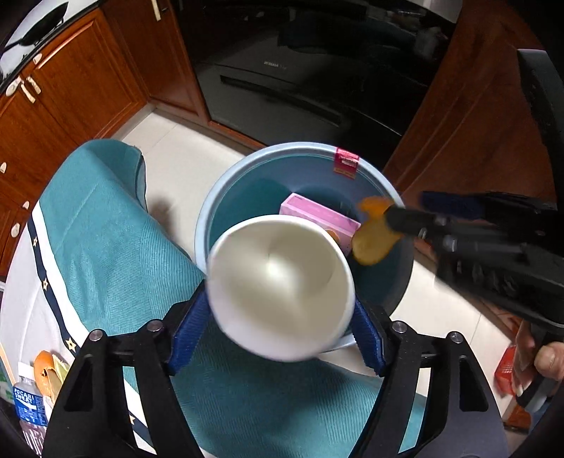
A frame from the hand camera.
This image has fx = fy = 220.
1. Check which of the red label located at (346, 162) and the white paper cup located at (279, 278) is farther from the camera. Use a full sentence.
Out of the red label located at (346, 162) and the white paper cup located at (279, 278), the one further from the camera is the red label.
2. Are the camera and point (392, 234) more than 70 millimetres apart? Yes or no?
Yes.
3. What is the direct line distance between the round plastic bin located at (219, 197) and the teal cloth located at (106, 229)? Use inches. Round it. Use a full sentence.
As the crow flies, the round plastic bin located at (219, 197) to the teal cloth located at (106, 229) is 5 inches.
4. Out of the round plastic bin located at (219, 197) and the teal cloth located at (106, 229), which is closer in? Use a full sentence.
Looking at the round plastic bin located at (219, 197) and the teal cloth located at (106, 229), the camera sits closer to the teal cloth.
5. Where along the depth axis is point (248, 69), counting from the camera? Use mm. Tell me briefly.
Point (248, 69) is at a depth of 400 millimetres.
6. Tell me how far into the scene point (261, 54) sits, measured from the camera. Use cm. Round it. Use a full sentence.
Relative to the camera, point (261, 54) sits at a depth of 34 centimetres.
